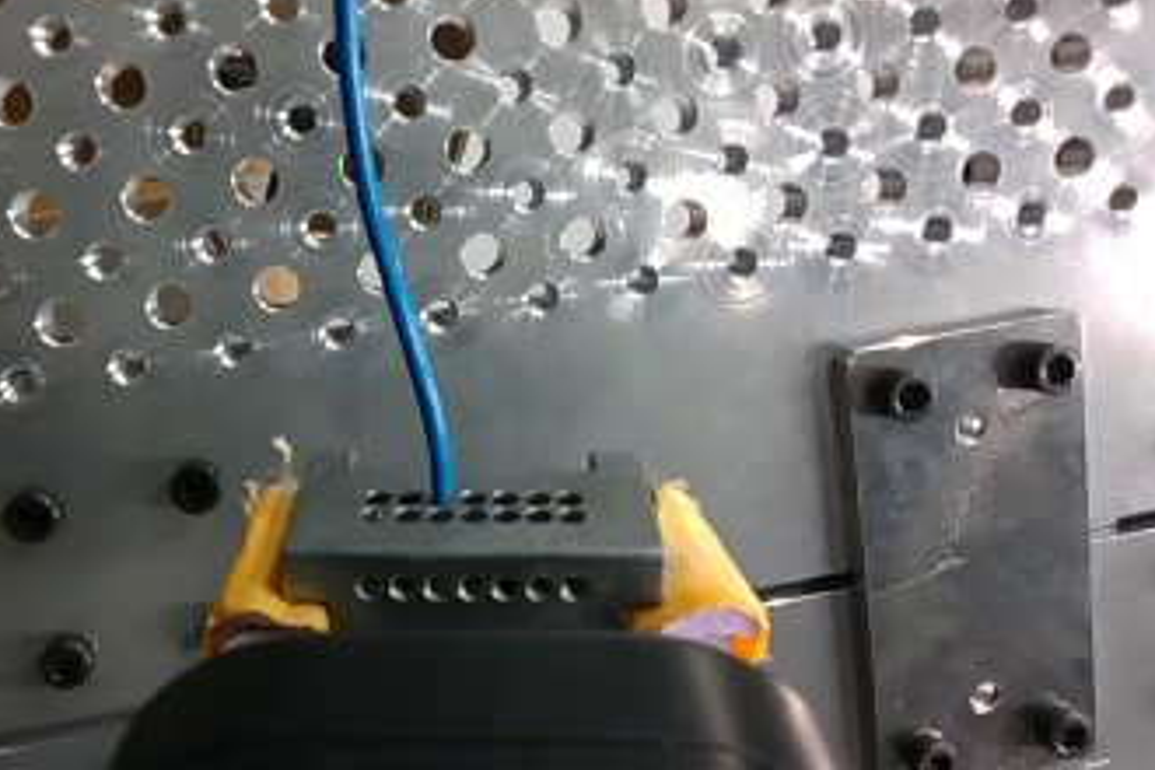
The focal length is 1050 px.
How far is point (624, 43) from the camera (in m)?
0.197
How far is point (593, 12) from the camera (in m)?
0.195
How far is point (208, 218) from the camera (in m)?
0.195
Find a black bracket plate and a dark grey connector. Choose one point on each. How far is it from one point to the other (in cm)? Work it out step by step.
Black bracket plate: at (960, 526), depth ≈ 21.9 cm
Dark grey connector: at (474, 533), depth ≈ 11.4 cm
Gap across the image ≈ 10.4 cm
Depth gap = 21.9 - 11.4 = 10.5 cm
Straight-line distance = √(gap across the image² + depth gap²) = √(10.4² + 10.5²) = 14.8 cm
